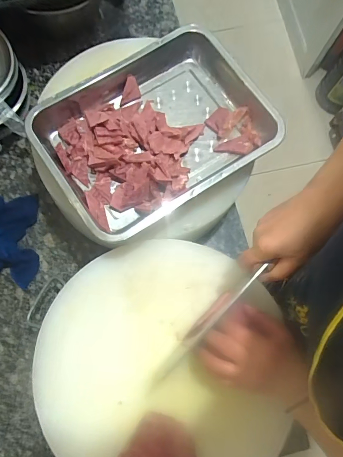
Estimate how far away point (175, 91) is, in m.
0.50
